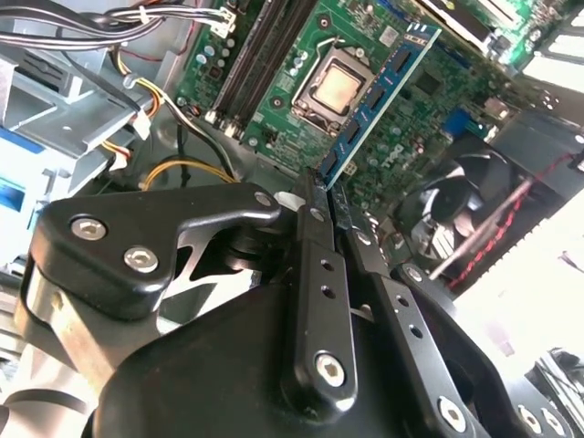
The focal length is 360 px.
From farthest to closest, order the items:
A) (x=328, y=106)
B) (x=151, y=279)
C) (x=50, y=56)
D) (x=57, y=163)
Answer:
1. (x=328, y=106)
2. (x=50, y=56)
3. (x=57, y=163)
4. (x=151, y=279)

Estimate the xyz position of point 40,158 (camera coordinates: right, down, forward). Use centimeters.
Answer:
(-13.1, -3.0, 18.7)

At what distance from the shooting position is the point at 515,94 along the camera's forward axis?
0.279 m

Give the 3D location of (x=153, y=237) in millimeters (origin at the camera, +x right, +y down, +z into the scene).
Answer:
(-31, 5, 81)

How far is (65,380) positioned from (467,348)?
0.479 meters

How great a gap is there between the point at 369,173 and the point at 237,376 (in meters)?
0.315

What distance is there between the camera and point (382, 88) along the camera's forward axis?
154mm

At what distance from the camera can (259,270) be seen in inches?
4.56

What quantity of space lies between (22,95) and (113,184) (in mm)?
156

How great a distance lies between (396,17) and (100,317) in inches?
12.06

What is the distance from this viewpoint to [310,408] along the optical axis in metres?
0.062

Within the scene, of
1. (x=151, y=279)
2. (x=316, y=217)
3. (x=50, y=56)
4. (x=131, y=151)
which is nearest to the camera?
(x=151, y=279)

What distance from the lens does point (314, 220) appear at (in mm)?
121

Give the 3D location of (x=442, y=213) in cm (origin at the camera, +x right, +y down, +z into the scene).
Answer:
(11.2, -0.2, 26.6)

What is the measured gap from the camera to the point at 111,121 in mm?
234

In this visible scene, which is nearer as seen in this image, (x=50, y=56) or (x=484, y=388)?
(x=484, y=388)

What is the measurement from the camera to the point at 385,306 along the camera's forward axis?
91mm

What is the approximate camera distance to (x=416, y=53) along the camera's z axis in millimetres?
142

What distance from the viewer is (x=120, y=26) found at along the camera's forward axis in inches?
9.43

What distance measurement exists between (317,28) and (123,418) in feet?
0.997

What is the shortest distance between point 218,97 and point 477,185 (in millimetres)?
214

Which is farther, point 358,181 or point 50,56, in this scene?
point 358,181
